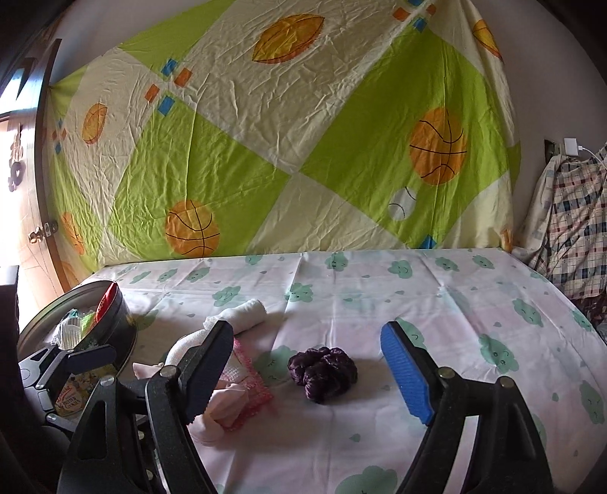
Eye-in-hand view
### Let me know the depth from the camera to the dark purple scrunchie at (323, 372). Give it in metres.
0.174 metres

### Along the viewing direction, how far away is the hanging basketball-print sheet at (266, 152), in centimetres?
39.2 centimetres

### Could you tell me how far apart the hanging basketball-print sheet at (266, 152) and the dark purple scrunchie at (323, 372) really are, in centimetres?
37.4 centimetres

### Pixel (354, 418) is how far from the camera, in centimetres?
15.6 centimetres

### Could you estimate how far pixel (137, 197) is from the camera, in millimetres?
438 millimetres

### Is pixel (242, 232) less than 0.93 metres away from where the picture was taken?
yep

